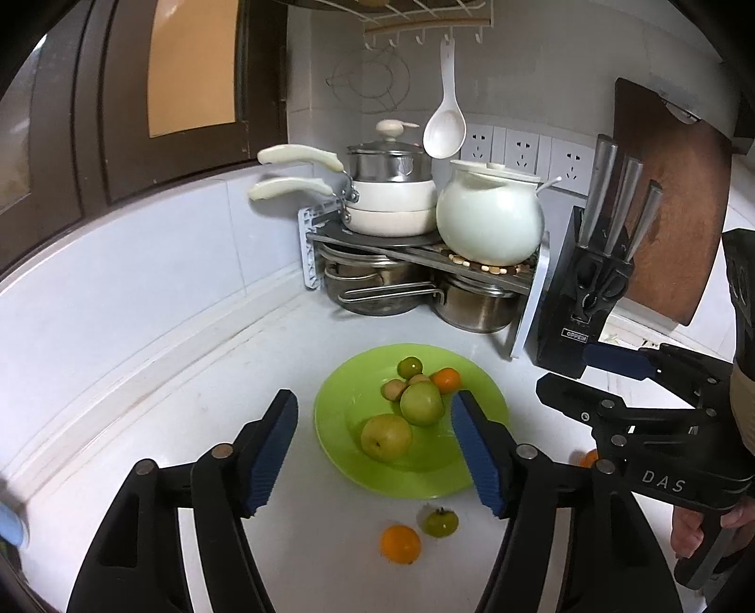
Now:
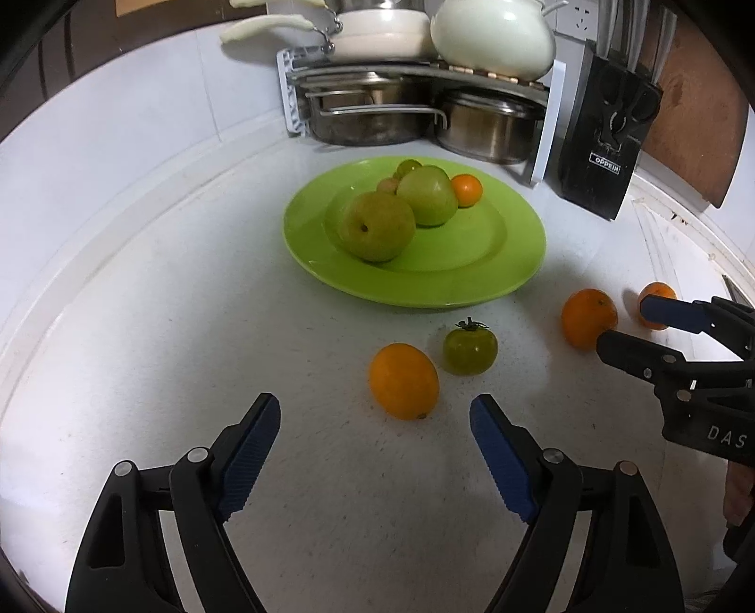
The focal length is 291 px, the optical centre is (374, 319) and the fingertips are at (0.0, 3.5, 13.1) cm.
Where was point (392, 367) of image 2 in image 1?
[391, 536]
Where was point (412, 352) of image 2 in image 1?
[405, 529]
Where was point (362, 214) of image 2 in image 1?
[377, 437]
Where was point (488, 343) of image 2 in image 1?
[452, 521]
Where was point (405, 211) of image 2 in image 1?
[406, 431]
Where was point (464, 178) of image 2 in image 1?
[447, 371]
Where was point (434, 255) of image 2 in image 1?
[425, 452]
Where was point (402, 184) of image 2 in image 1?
[404, 399]
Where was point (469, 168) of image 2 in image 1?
[454, 355]
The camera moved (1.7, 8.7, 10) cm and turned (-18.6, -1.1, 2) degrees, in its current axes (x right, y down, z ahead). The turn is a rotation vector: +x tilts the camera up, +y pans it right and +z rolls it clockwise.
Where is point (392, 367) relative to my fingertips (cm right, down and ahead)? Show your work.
In image 1: (391, 536)
Lens distortion: too large to triangulate
Estimated depth ≈ 12.9 cm
Right of the camera = (x - centre x) × depth / focal length = (392 - 374) × 12.9 / 291 = 0.8 cm
Down from the camera = (y - centre y) × depth / focal length = (367 - 319) × 12.9 / 291 = 2.1 cm
Offset = (right, down, depth) - fingertips = (0.8, 2.1, 12.9) - (0.0, 3.5, 13.1) = (0.8, -1.4, -0.2) cm
Is that point where the fingertips would close? maybe
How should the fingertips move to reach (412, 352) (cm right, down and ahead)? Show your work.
In image 1: (405, 529)
Lens distortion: too large to triangulate
Estimated depth ≈ 13.4 cm
Right of the camera = (x - centre x) × depth / focal length = (412 - 374) × 13.4 / 291 = 1.7 cm
Down from the camera = (y - centre y) × depth / focal length = (352 - 319) × 13.4 / 291 = 1.5 cm
Offset = (right, down, depth) - fingertips = (1.7, 1.5, 13.4) - (0.0, 3.5, 13.1) = (1.7, -2.0, 0.3) cm
Is that point where the fingertips would close? no
